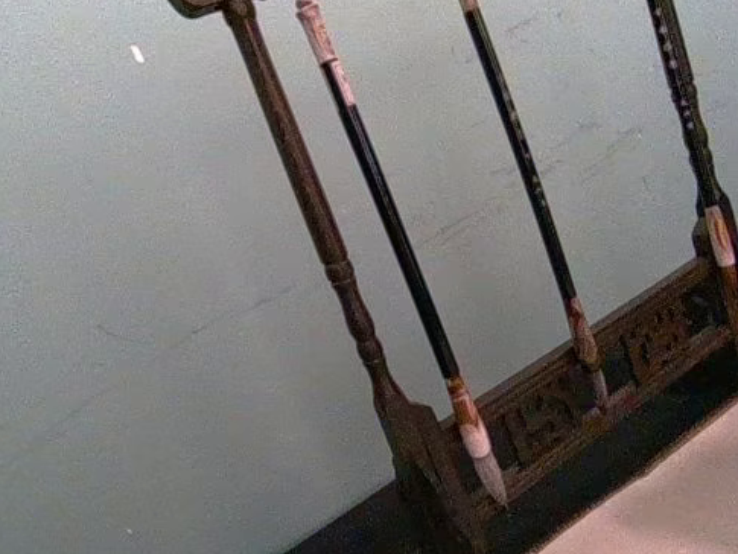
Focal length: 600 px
Which is the more distant of the spot at pixel (x=314, y=372) and the spot at pixel (x=15, y=433)?
A: the spot at pixel (x=314, y=372)
B: the spot at pixel (x=15, y=433)
=> A
Okay, the spot at pixel (x=706, y=245) versus the spot at pixel (x=253, y=455): which one's closer to the camera?
A: the spot at pixel (x=253, y=455)
B: the spot at pixel (x=706, y=245)
=> B
How far back from the lens is the spot at pixel (x=690, y=458)?
A: 11.8 cm
B: 30.8 cm
C: 19.0 cm
=> B
Camera distance of the spot at pixel (x=326, y=12)?
A: 81.8 cm
B: 163.8 cm
C: 40.9 cm
D: 327.8 cm
=> C
How far off is the spot at pixel (x=152, y=446) from whoever took this picture?
A: 18.4 cm
B: 80.9 cm
C: 38.5 cm
D: 8.7 cm
=> C
Estimate, in the real 3D scene, the distance from the spot at pixel (x=253, y=455) to the spot at pixel (x=152, y=446).
A: 12.9 cm
B: 44.7 cm
C: 6.9 cm
D: 24.0 cm
=> C
